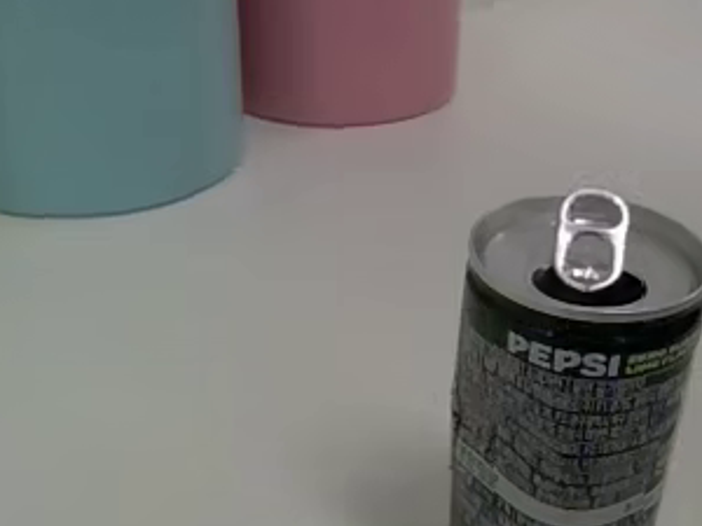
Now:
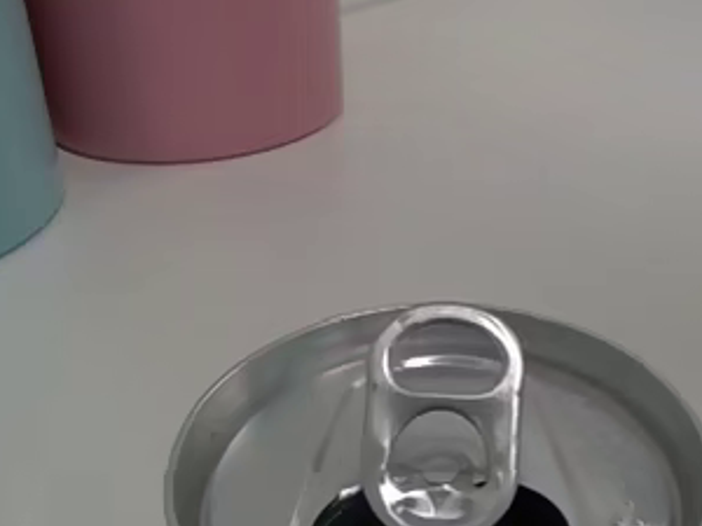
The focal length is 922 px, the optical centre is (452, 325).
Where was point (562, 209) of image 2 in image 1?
[635, 181]
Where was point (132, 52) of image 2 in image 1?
[307, 37]
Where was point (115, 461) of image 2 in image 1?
[322, 325]
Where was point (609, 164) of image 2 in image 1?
[673, 150]
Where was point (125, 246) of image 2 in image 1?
[301, 185]
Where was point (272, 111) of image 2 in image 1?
[407, 89]
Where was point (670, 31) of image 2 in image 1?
out of view
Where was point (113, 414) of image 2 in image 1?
[314, 296]
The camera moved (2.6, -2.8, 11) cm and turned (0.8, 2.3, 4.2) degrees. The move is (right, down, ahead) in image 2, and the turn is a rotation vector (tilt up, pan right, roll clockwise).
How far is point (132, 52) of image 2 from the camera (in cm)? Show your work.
Match in image 1: (307, 37)
Lens distortion: small
Without the rotation = (307, 37) rotated by (-0.8, -2.3, -4.2) degrees = (249, 62)
Parallax in x = 249 - 132 = 117 px
Pixels from centre = 249 - 452 = -203 px
Depth = (focal length * move right - pixels from centre * move ahead) / parallax = (922 * 2.6 - (-203) * 11) / 117 = (2397.2 - (-2233)) / 117 = 4630.2 / 117 = 39.6 cm
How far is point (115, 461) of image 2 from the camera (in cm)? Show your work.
Match in image 1: (322, 325)
Lens distortion: small
Without the rotation = (322, 325) rotated by (-0.8, -2.3, -4.2) degrees = (285, 349)
Parallax in x = 285 - 115 = 170 px
Pixels from centre = 285 - 452 = -167 px
Depth = (focal length * move right - pixels from centre * move ahead) / parallax = (922 * 2.6 - (-167) * 11) / 170 = (2397.2 - (-1837)) / 170 = 4234.2 / 170 = 24.9 cm
